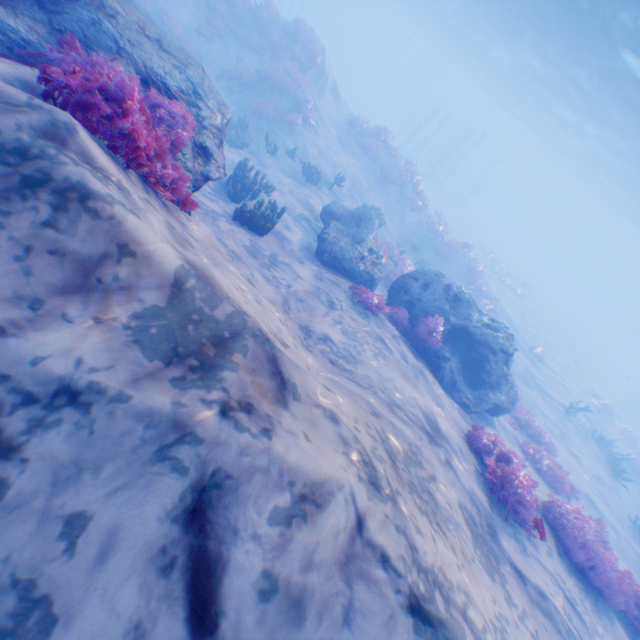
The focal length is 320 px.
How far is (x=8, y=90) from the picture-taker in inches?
124

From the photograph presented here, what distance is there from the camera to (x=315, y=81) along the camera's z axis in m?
20.9

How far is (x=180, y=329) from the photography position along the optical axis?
3068 millimetres

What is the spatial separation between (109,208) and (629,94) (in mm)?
27358

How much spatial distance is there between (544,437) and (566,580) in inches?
371

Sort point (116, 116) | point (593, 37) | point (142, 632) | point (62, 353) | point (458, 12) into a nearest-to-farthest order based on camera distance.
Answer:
1. point (142, 632)
2. point (62, 353)
3. point (116, 116)
4. point (593, 37)
5. point (458, 12)

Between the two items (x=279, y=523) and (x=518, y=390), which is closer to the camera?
(x=279, y=523)

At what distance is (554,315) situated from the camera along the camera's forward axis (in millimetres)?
38094

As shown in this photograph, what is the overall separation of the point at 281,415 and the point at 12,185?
9.85ft

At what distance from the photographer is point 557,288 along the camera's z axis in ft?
205

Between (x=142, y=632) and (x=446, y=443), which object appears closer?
(x=142, y=632)

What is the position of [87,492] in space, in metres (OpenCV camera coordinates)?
(-1.62, 1.20, 2.23)

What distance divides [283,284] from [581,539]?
8.78 meters

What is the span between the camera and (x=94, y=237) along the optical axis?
9.44 ft

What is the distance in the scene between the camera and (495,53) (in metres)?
30.5

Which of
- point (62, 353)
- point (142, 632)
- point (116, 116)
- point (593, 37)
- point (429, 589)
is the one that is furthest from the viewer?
point (593, 37)

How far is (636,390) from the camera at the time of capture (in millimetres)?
39938

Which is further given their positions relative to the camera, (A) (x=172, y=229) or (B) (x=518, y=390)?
(B) (x=518, y=390)

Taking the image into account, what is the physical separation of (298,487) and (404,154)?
167 feet

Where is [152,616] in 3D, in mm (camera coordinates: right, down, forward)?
(-1052, 1862, 2010)

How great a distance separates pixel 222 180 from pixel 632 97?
23495mm

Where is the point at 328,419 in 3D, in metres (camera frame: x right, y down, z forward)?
(0.09, 1.08, 3.48)

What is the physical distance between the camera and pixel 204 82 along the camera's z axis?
24.1 feet
